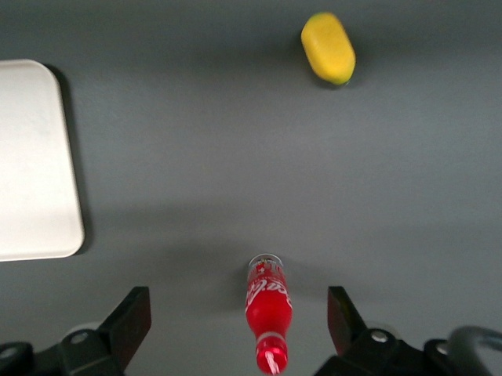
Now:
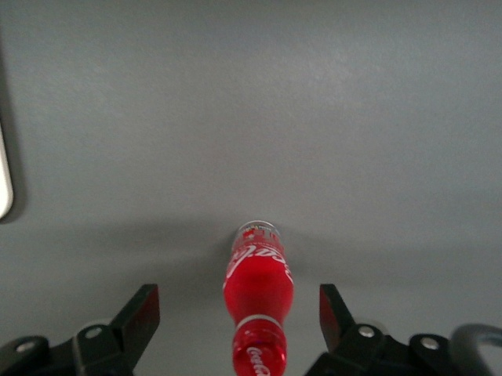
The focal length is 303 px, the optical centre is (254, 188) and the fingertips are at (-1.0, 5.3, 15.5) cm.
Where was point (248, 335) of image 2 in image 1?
[265, 347]
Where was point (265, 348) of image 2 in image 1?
[275, 354]
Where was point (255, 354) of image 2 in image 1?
[270, 358]
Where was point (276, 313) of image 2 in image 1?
[281, 331]
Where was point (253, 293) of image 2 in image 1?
[266, 316]
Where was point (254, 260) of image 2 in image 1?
[266, 293]
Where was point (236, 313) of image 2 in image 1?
[256, 330]
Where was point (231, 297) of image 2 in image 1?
[252, 318]
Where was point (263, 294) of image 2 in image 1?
[272, 317]
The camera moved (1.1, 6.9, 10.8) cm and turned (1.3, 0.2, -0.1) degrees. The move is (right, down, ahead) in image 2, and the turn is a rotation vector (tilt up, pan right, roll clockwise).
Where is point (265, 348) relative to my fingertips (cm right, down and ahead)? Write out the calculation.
Match in image 1: (275, 354)
Lens distortion: small
With the camera's turn undone = (275, 354) rotated by (-1.3, -0.2, 0.1) degrees = (274, 363)
Parallax in y = 363 − 348 = 15 px
Pixels from centre = 363 − 188 = 175 px
Depth = (focal length × move down − pixels from centre × move ahead) ÷ parallax = (303 × 6.9 − 175 × 10.8) ÷ 15 = (2090.7 − 1890) ÷ 15 = 200.7 ÷ 15 = 13.4 cm
Right of the camera = (x − centre x) × depth ÷ focal length = (265 − 254) × 13.4 ÷ 303 = 0.5 cm
Down from the camera = (y − centre y) × depth ÷ focal length = (348 − 188) × 13.4 ÷ 303 = 7.1 cm
From the fingertips = (right, down, depth) − fingertips = (0.5, 7.1, 13.4) − (-1.0, 5.3, 15.5) = (1.5, 1.8, -2.1) cm
Between the fingers? maybe
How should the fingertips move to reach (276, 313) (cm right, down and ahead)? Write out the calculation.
Match in image 1: (281, 331)
Lens distortion: small, but the parallax is too slight for a reliable depth
Depth by eye ≈ 17.2 cm
Right of the camera = (x − centre x) × depth ÷ focal length = (276 − 254) × 17.2 ÷ 303 = 1.2 cm
Down from the camera = (y − centre y) × depth ÷ focal length = (313 − 188) × 17.2 ÷ 303 = 7.1 cm
From the fingertips = (right, down, depth) − fingertips = (1.2, 7.1, 17.2) − (-1.0, 5.3, 15.5) = (2.2, 1.8, 1.7) cm
Between the fingers? no
